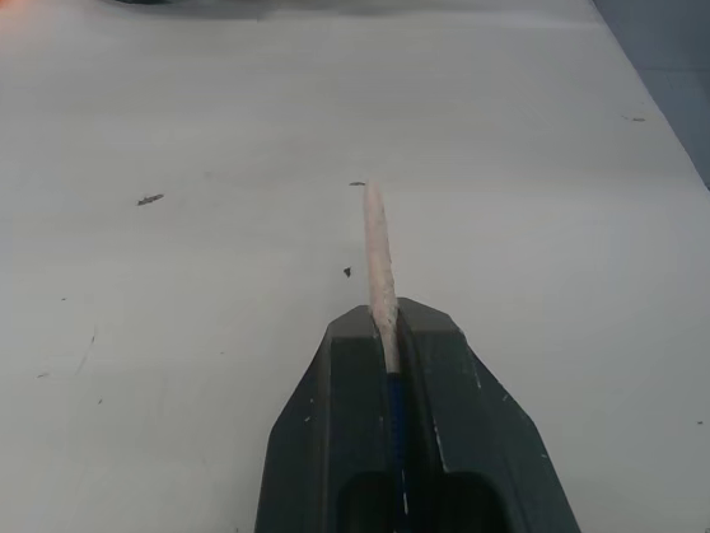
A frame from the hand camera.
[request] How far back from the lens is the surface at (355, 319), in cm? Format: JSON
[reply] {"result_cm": 8.3}
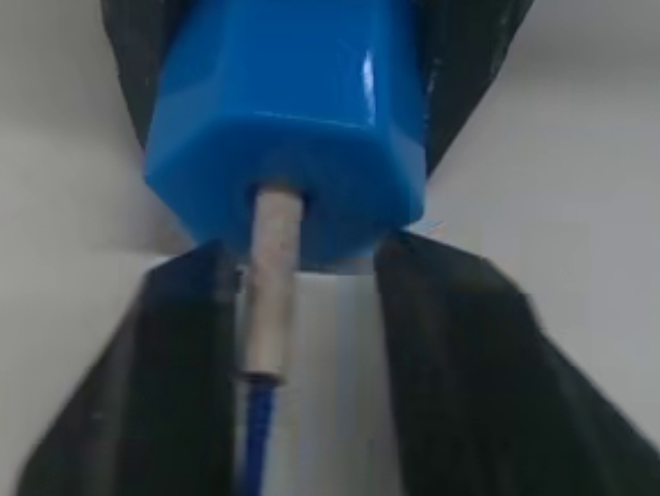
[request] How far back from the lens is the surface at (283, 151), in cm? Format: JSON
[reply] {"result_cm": 9.2}
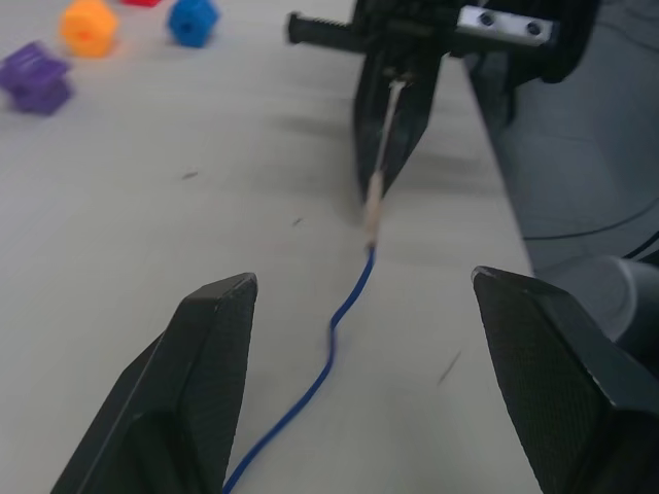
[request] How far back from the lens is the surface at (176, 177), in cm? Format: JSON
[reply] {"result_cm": 20.6}
